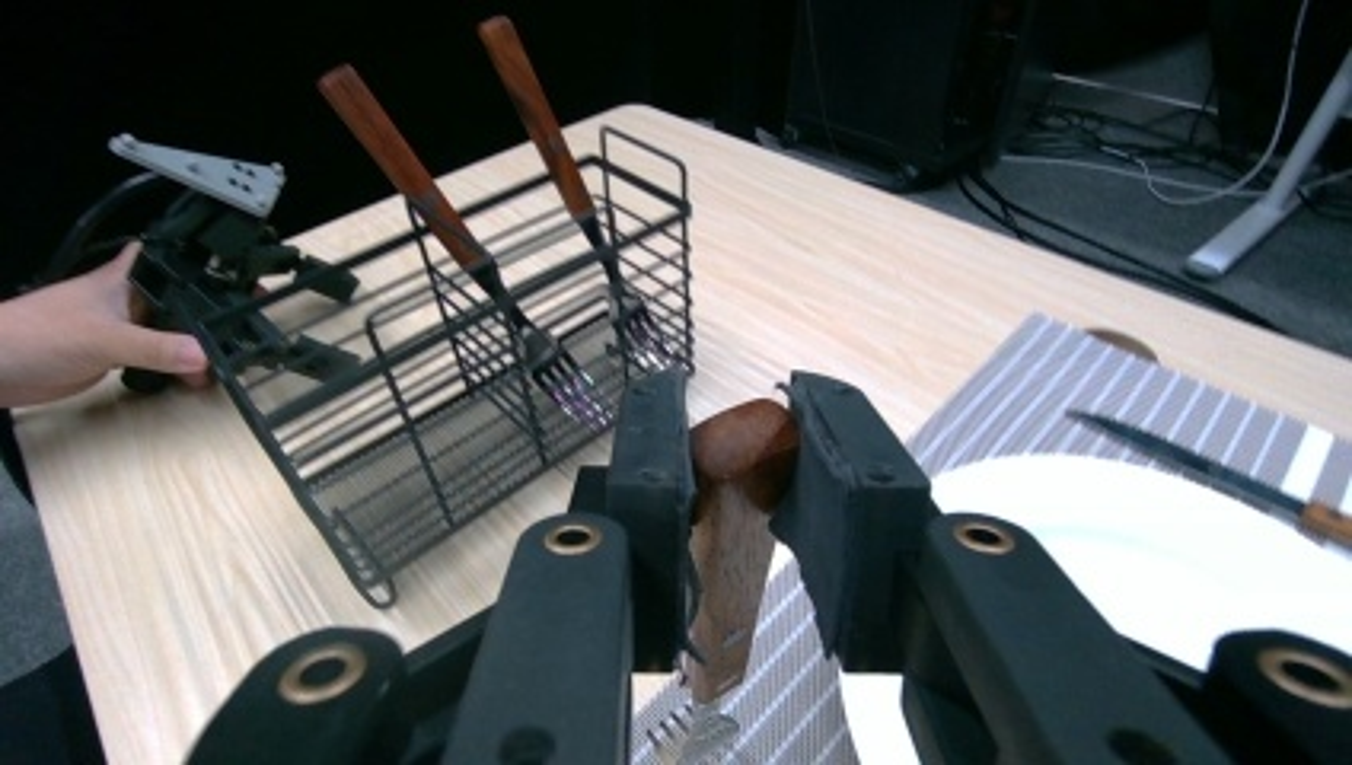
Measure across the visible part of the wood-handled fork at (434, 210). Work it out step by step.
Physical span: about 20.2 cm
Edge pixels: (328, 72), (601, 429)
Span in the image = sqrt((601 - 328)^2 + (429 - 72)^2) = 449 px
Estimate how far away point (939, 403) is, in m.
0.40
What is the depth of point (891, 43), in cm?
164.1
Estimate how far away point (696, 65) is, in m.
1.68
